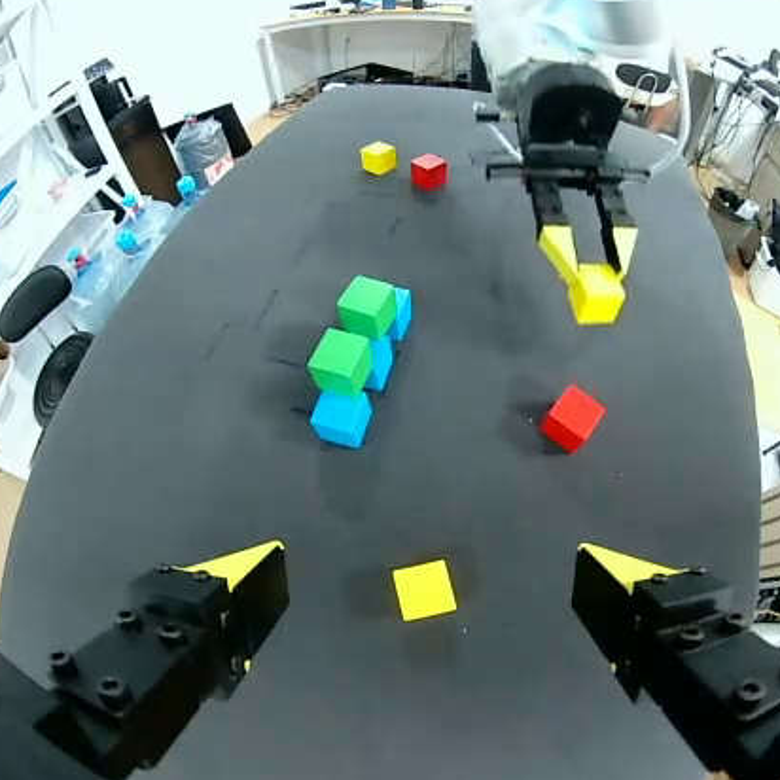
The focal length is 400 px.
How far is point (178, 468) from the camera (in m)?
0.269
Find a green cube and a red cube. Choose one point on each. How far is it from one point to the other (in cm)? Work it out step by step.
Green cube: at (341, 362), depth ≈ 23.7 cm
Red cube: at (576, 413), depth ≈ 25.5 cm
Gap across the image ≈ 15.5 cm
Depth gap = 25.5 - 23.7 = 1.8 cm
Straight-line distance = sqrt(gap across the image^2 + depth gap^2) = sqrt(15.5^2 + 1.8^2) = 15.6 cm
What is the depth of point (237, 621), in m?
0.073
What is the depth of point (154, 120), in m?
1.122
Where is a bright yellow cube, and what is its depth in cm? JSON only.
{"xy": [421, 585], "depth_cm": 20.9}
